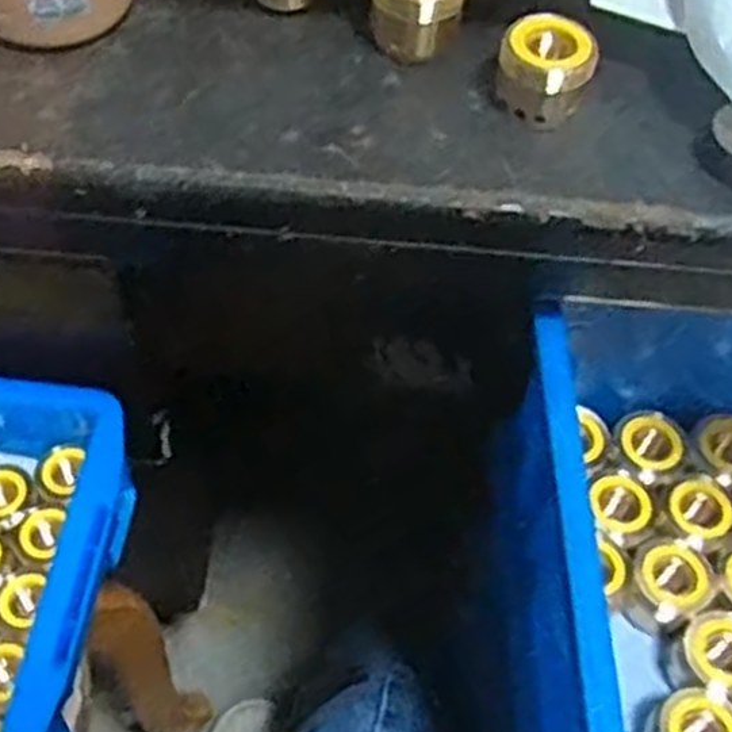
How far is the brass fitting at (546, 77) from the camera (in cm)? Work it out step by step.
Endpoints: (547, 12), (547, 128)
Real size ≈ 4.8 cm
Apparent size = 128 − 12 = 116 px
Focal length ≈ 1040 px
Depth = focal length × real size ÷ apparent size = 1040 × 4.8 ÷ 116 = 43.0 cm
